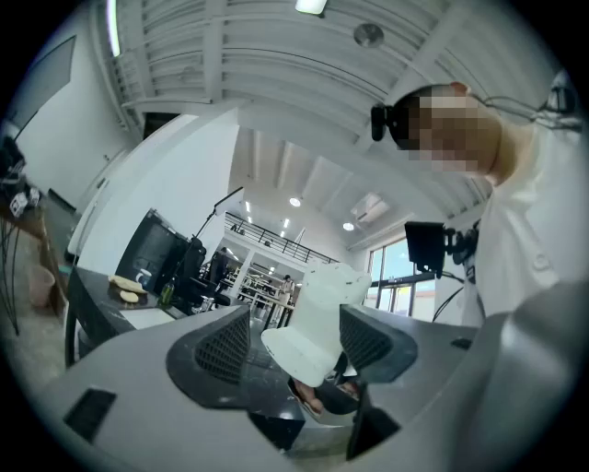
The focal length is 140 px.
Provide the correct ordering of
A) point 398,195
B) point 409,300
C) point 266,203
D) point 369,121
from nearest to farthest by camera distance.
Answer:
1. point 369,121
2. point 398,195
3. point 409,300
4. point 266,203

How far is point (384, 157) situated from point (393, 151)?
0.419ft

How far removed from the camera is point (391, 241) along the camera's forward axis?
5.17 meters

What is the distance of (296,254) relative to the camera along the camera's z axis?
6.45 metres

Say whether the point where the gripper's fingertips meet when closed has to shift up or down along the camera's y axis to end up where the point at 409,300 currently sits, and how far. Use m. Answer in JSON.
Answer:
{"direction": "down", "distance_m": 2.008}

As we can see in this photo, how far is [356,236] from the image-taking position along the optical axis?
23.590 ft

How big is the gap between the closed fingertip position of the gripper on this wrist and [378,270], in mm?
6523

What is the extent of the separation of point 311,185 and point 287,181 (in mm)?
1149

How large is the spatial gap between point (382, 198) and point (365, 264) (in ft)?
9.75

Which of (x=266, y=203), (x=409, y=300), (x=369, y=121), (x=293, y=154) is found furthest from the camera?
(x=266, y=203)

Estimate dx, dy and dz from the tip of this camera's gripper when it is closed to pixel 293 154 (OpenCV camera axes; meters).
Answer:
(-0.147, -3.206, 4.700)

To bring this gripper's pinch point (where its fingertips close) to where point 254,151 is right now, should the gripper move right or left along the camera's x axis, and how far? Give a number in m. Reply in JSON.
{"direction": "left", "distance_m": 1.699}

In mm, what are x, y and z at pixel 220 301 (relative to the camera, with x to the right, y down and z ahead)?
(-1240, 1042, 1986)

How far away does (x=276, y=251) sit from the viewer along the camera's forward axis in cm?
593.0

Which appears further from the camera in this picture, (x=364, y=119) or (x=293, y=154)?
(x=293, y=154)

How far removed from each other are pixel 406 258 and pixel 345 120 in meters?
5.17

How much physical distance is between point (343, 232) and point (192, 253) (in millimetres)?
6889

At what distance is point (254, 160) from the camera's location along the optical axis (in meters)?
5.37

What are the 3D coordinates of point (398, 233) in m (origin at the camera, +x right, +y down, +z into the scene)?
(4.022, -0.164, 4.840)

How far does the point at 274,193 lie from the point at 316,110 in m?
5.77

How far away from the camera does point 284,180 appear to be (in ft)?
20.07

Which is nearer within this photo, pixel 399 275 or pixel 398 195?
pixel 398 195

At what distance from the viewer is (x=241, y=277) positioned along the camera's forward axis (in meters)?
5.28

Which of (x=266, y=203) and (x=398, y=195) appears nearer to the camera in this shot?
(x=398, y=195)

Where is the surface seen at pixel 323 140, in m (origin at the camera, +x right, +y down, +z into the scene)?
(0.292, -1.064, 1.332)

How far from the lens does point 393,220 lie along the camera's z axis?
4.87m

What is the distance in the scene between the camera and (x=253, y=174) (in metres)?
6.20
